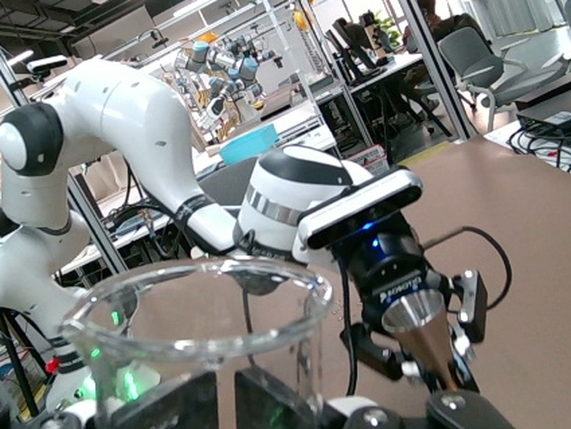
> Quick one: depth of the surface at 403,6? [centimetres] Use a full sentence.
The distance from the camera to the surface at 403,6 is 143.0 cm.
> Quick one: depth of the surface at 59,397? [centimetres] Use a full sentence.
The distance from the camera to the surface at 59,397 is 99.3 cm.
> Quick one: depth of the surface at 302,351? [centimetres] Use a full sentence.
The distance from the camera to the surface at 302,351 is 10.4 cm.
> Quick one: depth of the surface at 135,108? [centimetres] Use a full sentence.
The distance from the camera to the surface at 135,108 is 61.5 cm.
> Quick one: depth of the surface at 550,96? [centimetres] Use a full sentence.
The distance from the camera to the surface at 550,96 is 143.8 cm.
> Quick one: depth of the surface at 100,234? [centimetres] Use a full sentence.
The distance from the camera to the surface at 100,234 is 168.9 cm.
